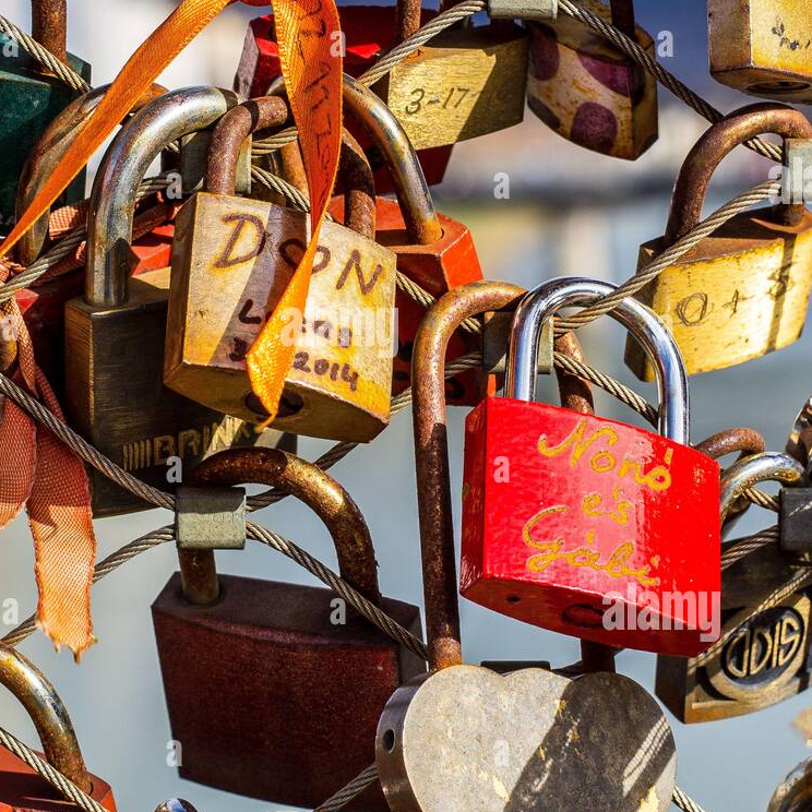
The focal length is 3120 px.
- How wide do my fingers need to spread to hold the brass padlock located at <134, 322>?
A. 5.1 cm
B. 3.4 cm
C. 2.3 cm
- B
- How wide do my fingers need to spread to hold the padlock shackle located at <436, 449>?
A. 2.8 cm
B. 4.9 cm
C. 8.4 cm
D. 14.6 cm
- A
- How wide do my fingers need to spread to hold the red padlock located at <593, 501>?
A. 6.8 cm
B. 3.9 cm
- B
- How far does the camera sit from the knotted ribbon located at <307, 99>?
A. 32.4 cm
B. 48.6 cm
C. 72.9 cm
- B
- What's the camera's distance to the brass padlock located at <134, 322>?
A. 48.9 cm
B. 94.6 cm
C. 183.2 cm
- A
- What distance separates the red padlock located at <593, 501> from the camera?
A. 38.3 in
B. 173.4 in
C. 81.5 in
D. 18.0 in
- D
